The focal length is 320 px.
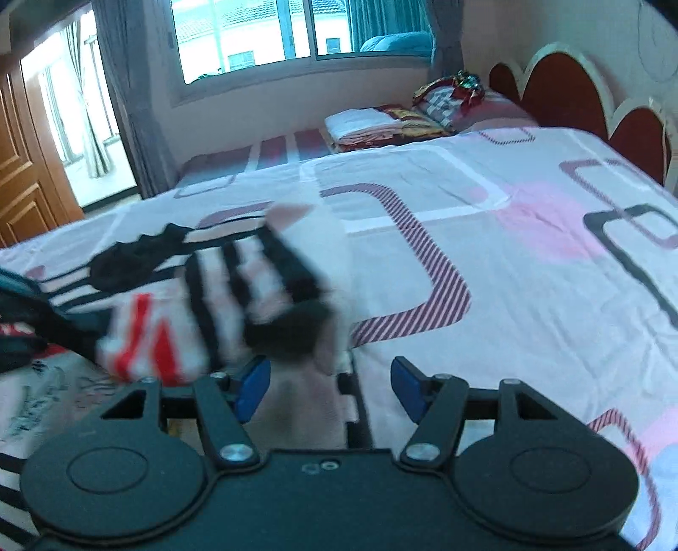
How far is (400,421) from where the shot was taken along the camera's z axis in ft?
0.553

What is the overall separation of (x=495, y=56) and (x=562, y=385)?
7.444ft

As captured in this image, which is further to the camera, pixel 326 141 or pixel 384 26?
pixel 384 26

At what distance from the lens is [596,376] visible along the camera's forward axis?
159 mm

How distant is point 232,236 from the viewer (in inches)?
13.16

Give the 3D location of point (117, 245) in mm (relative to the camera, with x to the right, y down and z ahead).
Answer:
(-299, -59, 361)

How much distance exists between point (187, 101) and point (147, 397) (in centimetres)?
201.3

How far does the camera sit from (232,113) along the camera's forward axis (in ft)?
5.298

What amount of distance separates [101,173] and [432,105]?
344.7 centimetres

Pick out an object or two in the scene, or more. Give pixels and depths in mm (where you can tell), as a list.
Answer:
- wooden door (25, 169)
- patterned pillow (448, 101): 1272 mm
- bed (487, 271): 257 mm

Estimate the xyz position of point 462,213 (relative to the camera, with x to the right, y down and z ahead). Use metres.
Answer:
(0.147, -0.085, 0.331)

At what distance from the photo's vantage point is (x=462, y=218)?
32.2 centimetres

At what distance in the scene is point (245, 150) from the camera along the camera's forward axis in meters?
1.651

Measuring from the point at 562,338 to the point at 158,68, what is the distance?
7.033ft

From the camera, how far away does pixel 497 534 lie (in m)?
0.033

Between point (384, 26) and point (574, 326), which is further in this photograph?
point (384, 26)

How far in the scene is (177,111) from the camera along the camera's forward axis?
1.520 metres

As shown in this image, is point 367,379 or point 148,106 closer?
point 367,379
